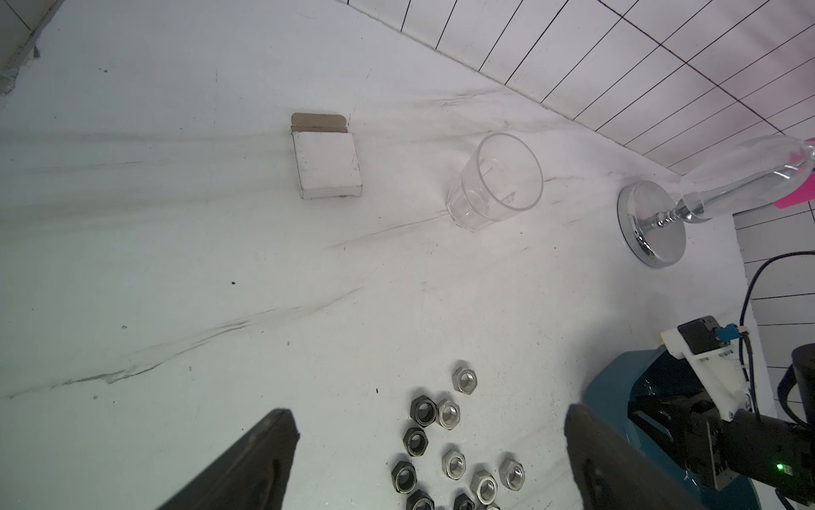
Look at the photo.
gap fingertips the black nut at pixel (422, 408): 21.7 centimetres
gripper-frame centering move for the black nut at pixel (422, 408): right: 0.5 centimetres, then down: 17.2 centimetres
